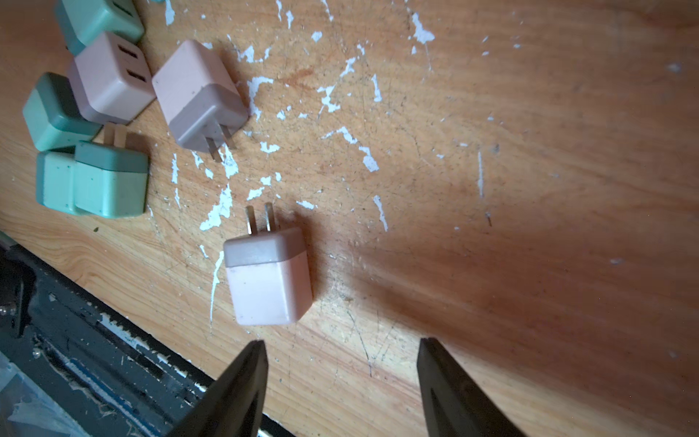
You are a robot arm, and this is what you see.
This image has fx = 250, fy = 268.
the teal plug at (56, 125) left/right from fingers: 0.21 m to the left.
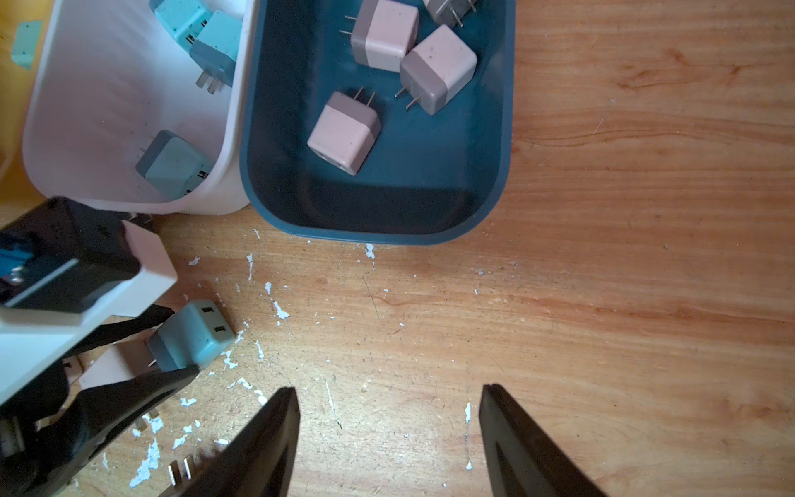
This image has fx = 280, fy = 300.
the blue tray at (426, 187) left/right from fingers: 0.03 m to the right.
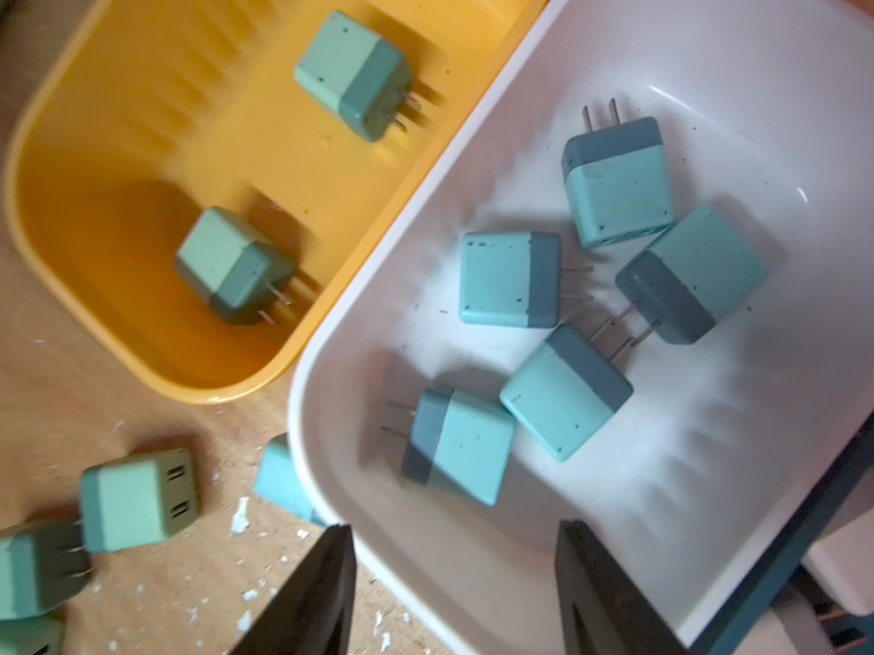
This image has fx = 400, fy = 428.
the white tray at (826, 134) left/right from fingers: 0.15 m to the right.
